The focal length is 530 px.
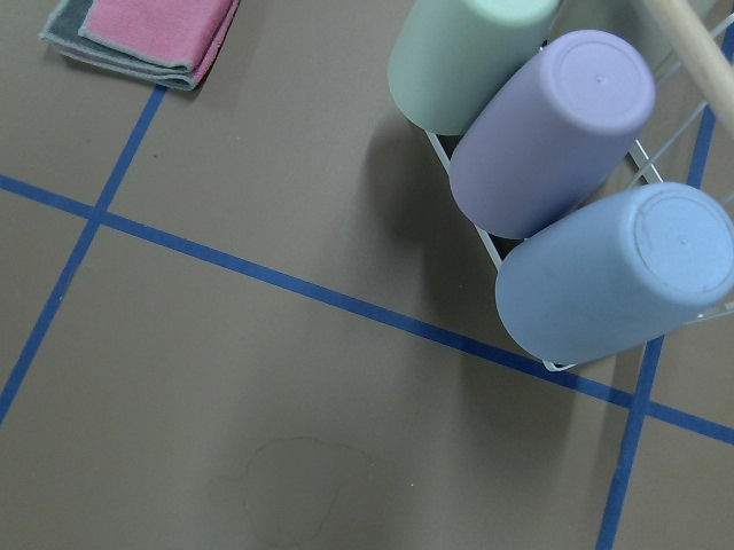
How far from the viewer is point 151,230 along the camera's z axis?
38.4cm

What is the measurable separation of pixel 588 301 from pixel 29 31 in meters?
0.465

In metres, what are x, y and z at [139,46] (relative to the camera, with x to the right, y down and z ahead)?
(-0.174, -0.173, 0.403)

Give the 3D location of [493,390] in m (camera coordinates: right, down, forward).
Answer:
(0.084, 0.078, 0.353)

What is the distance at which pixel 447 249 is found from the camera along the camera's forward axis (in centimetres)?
37.5

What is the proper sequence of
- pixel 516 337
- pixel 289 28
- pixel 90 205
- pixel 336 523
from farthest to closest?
pixel 289 28
pixel 90 205
pixel 336 523
pixel 516 337

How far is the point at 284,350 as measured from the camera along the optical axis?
0.362 m

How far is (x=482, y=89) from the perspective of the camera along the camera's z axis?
0.282 metres

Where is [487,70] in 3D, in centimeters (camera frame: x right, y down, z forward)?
(6.1, -10.2, 26.7)

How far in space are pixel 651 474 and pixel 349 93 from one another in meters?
0.338

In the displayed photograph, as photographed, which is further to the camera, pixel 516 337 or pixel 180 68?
pixel 180 68

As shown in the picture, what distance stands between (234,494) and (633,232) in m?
0.283

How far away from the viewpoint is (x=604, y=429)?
34.6cm

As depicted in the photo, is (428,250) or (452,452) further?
(428,250)

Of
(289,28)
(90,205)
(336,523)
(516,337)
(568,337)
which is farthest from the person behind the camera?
(289,28)

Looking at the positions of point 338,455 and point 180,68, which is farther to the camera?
point 180,68

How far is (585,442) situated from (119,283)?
33.6 cm

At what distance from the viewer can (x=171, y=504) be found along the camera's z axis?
0.342 m

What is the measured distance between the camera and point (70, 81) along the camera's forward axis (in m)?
0.412

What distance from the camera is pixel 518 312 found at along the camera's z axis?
0.921ft

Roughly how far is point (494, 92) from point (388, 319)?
0.162 m

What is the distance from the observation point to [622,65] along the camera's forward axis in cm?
23.0

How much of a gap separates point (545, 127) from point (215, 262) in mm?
242
